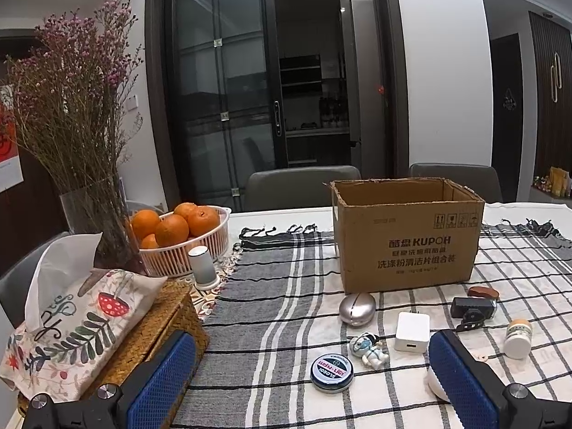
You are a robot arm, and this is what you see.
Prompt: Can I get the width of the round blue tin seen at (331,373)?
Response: 0.050 meters.

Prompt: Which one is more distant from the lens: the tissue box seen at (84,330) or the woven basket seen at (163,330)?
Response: The woven basket.

